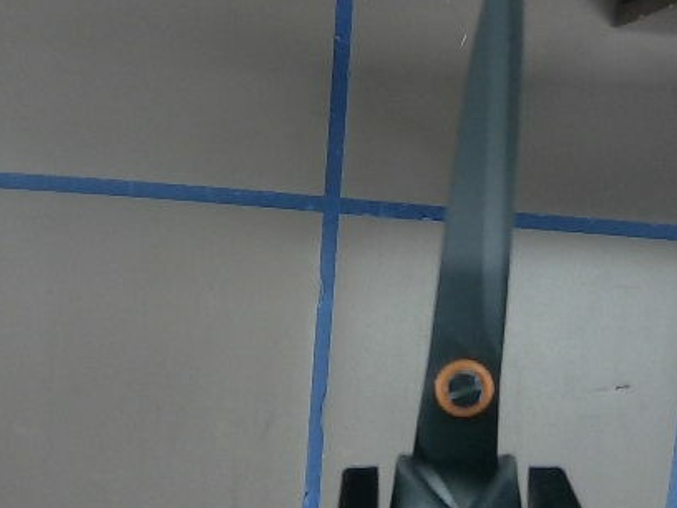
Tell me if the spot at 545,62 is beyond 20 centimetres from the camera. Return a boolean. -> True
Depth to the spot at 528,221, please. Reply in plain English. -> The depth is 47.1 centimetres.
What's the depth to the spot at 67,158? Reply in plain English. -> 47.7 centimetres.
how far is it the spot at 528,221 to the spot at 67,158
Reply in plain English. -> About 28.5 centimetres apart.
